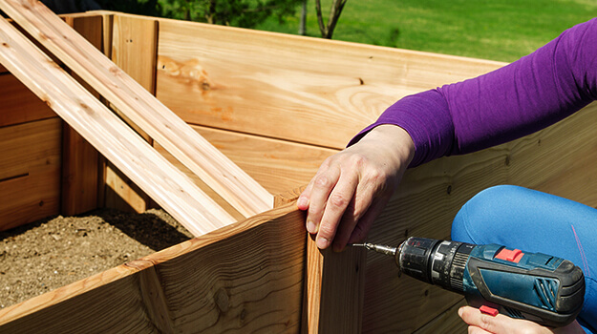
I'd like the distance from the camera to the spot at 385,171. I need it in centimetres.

Approx. 93.3 centimetres

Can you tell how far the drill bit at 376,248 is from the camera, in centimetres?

Approx. 93.9 centimetres

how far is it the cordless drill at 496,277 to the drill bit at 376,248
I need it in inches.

Approx. 5.5 inches

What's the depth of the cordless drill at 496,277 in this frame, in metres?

Approx. 0.853 metres

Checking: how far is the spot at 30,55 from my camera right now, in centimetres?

Approx. 135.2 centimetres

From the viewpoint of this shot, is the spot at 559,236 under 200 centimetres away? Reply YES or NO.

YES

